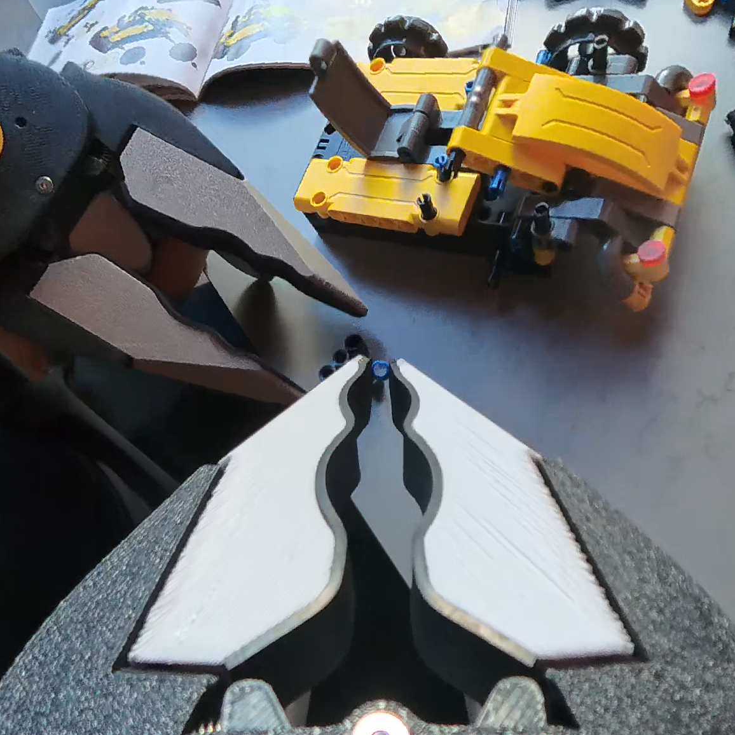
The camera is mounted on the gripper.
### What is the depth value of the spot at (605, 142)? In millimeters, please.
164

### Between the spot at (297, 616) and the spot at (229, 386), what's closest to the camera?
spot at (297, 616)

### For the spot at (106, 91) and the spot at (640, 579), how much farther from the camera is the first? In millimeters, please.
126

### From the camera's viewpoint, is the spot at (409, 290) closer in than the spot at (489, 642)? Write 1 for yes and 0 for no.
0

